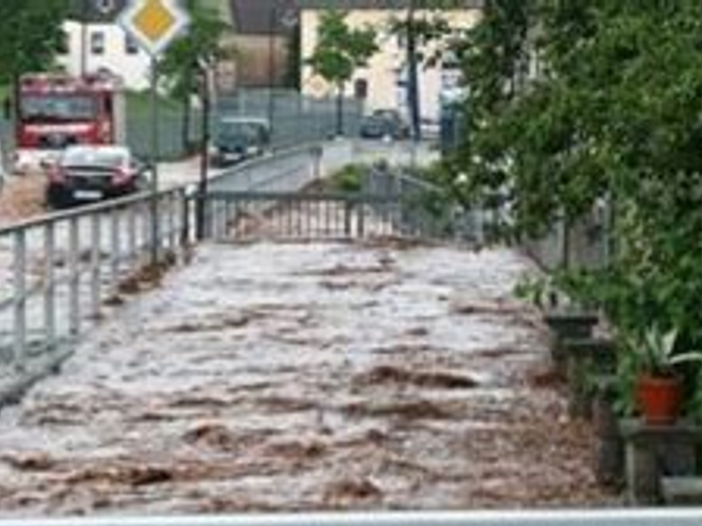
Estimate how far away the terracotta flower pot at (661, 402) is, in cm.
1345.3
